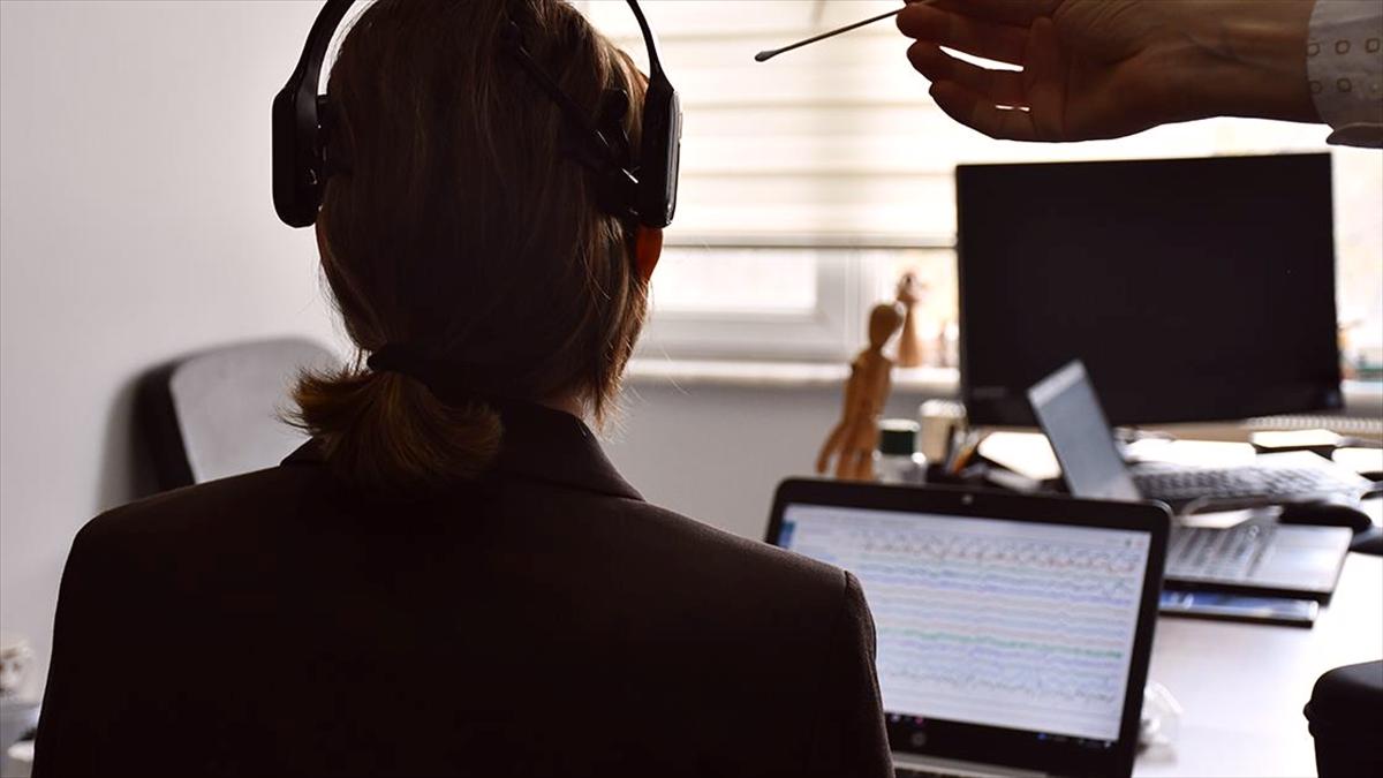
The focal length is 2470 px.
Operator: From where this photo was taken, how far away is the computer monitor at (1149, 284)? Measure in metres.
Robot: The camera is 3.249 metres from the computer monitor at (1149, 284).
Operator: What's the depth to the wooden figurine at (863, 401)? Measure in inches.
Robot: That's 116.6 inches.
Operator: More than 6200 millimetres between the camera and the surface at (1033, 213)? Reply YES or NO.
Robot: NO
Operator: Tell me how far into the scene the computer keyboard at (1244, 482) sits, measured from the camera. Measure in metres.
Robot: About 3.104 metres from the camera.
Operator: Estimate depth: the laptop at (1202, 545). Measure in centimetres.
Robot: Roughly 287.2 centimetres from the viewpoint.
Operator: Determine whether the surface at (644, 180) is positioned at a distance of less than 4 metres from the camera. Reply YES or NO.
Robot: YES
